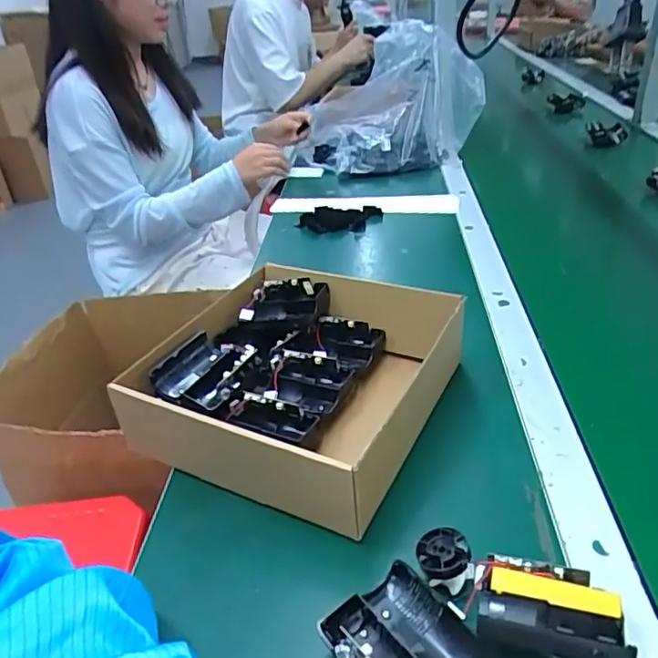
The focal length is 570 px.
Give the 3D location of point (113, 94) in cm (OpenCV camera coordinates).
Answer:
(-40.7, -44.4, 107.7)

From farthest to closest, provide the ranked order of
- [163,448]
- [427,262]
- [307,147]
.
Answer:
[307,147] > [427,262] > [163,448]

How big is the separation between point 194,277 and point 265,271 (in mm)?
639

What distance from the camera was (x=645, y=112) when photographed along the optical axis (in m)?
1.223

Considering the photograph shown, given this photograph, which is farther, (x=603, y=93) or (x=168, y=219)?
(x=603, y=93)

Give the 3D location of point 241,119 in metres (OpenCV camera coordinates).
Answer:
(-0.275, -0.653, 1.779)

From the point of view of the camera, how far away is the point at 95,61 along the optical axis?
40.99 inches

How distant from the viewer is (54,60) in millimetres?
1116

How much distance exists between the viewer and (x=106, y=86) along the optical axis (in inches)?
42.15

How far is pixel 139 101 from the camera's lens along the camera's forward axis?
110.8 centimetres

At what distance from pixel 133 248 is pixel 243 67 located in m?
1.152

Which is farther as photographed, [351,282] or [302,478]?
[351,282]

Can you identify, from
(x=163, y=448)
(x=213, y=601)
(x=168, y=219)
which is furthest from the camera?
(x=168, y=219)

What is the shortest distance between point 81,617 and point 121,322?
1.025 meters

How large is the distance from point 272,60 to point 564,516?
5.482ft

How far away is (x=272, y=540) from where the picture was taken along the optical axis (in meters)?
0.418

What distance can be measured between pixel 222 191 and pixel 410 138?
373mm

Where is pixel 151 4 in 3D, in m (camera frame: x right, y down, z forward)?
(-0.329, -0.603, 1.058)

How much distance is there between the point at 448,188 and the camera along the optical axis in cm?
100.2

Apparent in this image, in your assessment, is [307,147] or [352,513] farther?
[307,147]

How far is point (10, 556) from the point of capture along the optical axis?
28.4 centimetres

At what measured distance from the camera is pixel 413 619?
1.135 ft

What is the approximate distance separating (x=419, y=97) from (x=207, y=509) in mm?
892
